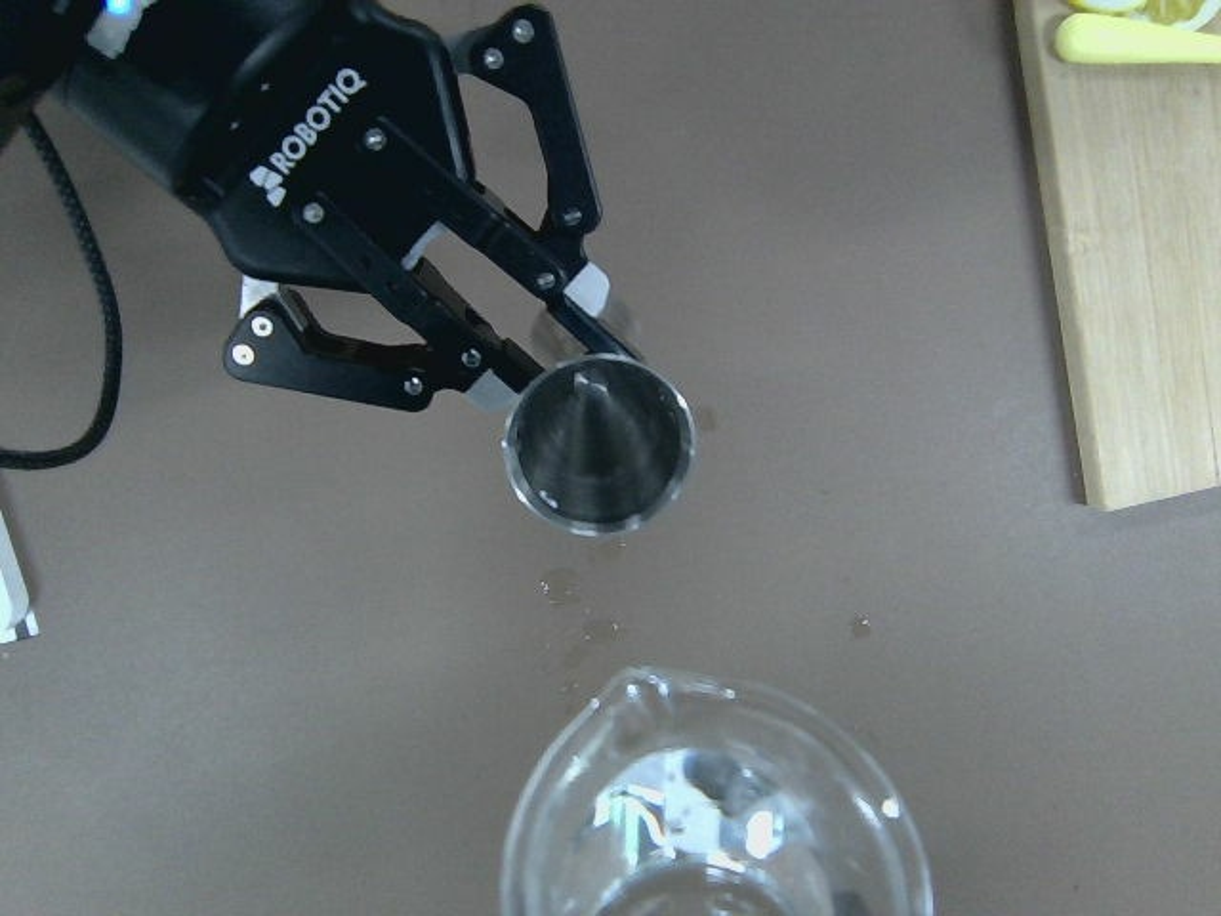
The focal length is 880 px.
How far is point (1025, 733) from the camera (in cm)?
50.6
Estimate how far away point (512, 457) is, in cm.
21.3
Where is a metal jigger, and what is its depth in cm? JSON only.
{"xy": [600, 434], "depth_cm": 22.2}
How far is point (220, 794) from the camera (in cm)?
49.1
